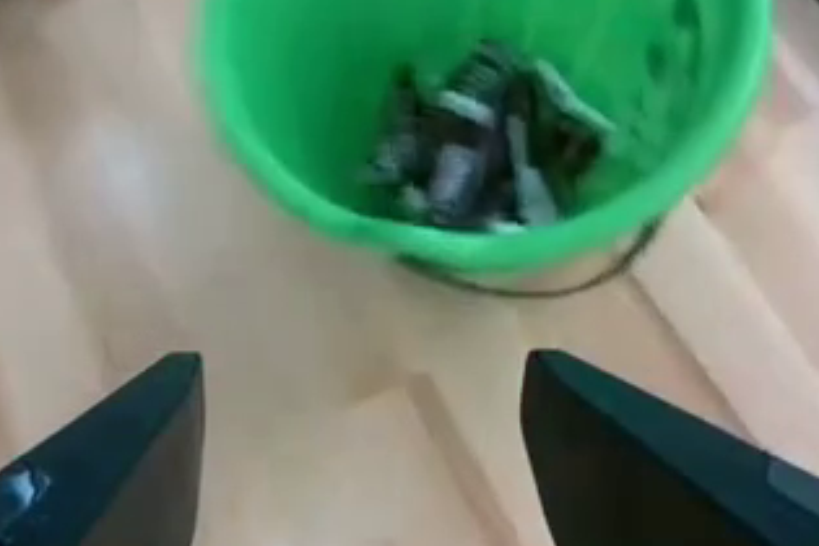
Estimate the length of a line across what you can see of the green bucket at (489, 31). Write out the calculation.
Actual size: about 16.2 cm
Opposite edges: (204, 31), (768, 31)
Size in pixels = 768 - 204 = 564 px
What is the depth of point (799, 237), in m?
0.338
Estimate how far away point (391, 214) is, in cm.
35.9
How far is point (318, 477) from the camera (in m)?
0.345
